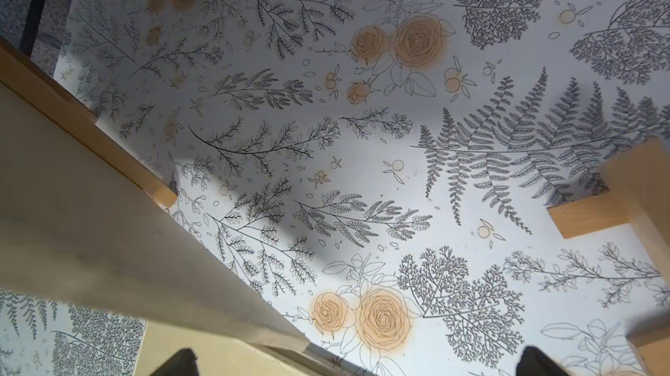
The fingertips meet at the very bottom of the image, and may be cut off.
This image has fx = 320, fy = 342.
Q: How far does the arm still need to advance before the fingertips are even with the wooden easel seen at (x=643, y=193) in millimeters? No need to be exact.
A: About 71 millimeters
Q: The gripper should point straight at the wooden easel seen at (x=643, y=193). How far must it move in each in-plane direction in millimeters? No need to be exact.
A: Right 134 millimeters / up 16 millimeters
